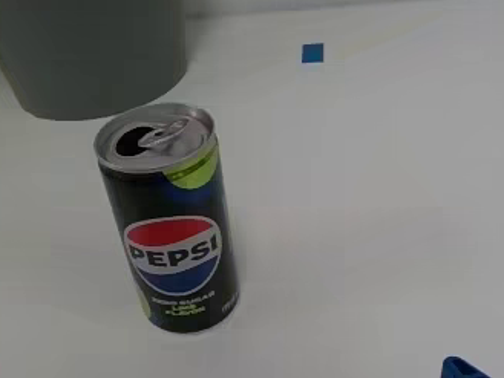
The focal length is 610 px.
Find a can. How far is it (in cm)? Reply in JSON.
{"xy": [169, 218], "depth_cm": 25.1}
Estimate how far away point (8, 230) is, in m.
0.383
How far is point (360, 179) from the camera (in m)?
0.379
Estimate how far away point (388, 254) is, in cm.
32.4
